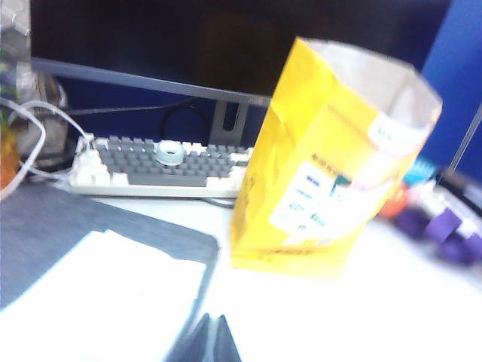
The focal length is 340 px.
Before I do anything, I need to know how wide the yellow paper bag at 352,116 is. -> 15.7 centimeters
